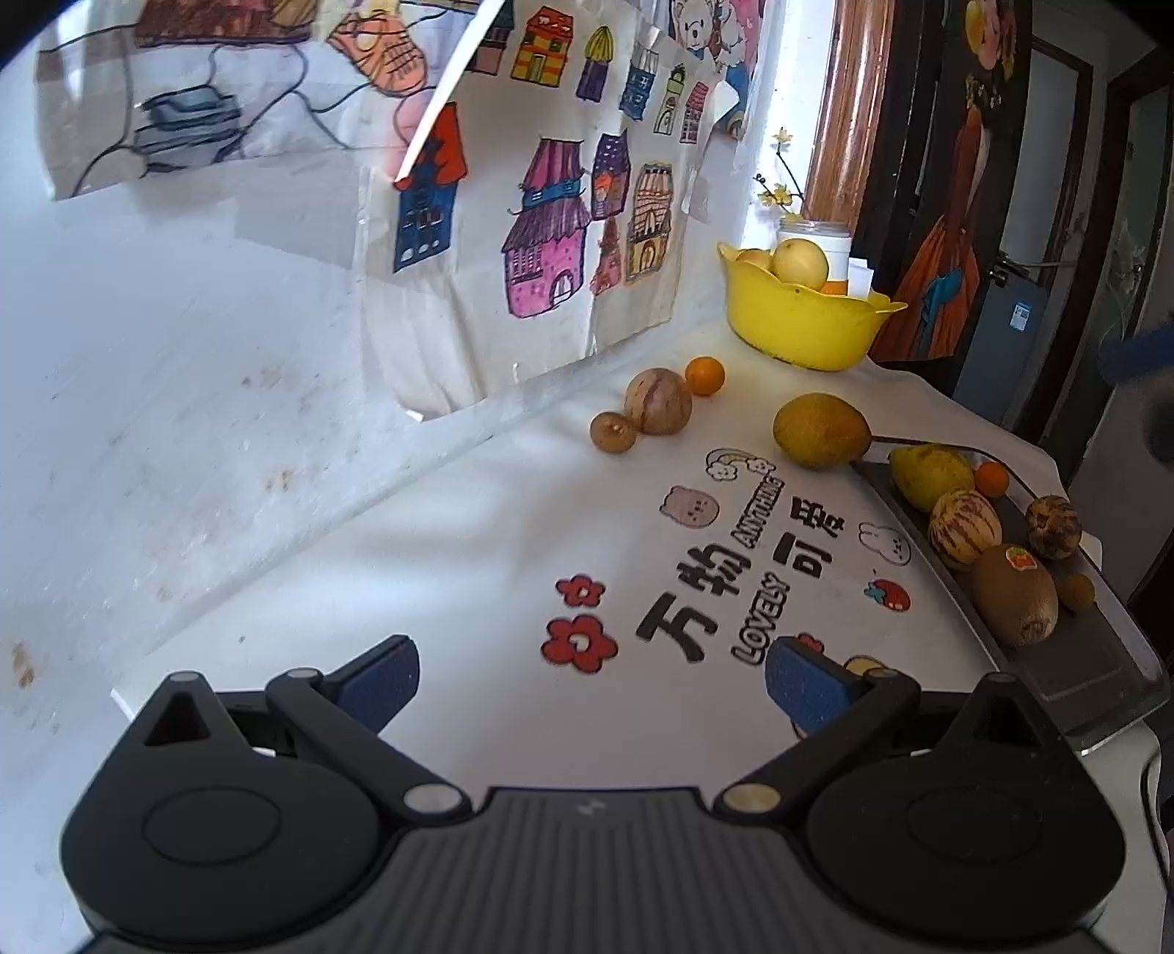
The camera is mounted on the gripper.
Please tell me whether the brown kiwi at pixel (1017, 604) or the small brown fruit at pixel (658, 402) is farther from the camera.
the small brown fruit

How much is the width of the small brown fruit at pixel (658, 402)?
4.6 centimetres

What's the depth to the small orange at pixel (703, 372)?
43.1 centimetres

